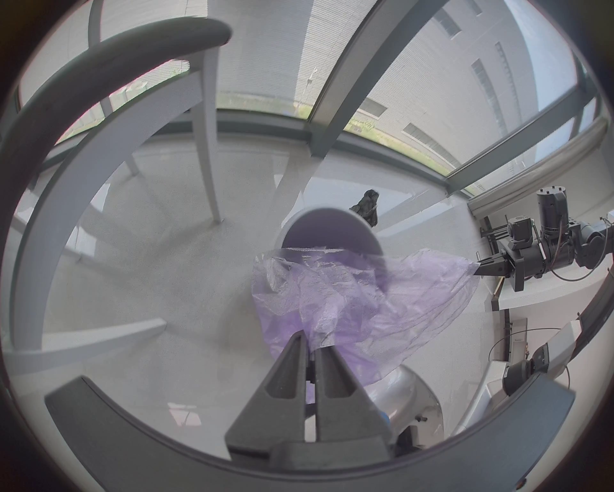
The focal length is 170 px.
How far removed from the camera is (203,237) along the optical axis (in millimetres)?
409

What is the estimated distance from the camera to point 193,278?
37.1cm

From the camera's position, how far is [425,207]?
3.046ft

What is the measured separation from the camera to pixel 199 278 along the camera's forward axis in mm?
377

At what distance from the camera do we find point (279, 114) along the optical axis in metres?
0.561

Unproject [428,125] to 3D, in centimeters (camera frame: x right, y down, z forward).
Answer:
(66.6, -66.4, 65.4)

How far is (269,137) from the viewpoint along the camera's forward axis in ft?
1.944

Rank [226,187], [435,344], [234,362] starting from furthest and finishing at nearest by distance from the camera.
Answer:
[435,344] > [226,187] > [234,362]

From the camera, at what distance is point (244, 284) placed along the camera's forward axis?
0.418 meters

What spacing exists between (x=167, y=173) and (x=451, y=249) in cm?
158.5

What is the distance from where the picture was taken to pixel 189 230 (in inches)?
15.66

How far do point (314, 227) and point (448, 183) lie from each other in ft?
5.261

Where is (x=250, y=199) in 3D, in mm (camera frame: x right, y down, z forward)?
(-177, -150, 494)

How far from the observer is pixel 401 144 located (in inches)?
32.07

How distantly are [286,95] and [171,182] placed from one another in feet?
1.665

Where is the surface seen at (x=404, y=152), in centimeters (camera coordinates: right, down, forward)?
(62.3, -60.3, 87.8)

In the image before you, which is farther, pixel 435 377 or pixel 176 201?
pixel 435 377

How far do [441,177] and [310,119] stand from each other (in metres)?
1.272

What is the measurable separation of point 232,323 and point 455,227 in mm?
1626

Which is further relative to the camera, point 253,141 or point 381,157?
point 381,157

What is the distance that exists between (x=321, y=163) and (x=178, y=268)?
2.101ft

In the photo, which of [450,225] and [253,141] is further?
[450,225]

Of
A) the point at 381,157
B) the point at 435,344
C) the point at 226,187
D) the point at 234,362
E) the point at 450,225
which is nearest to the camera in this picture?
the point at 234,362
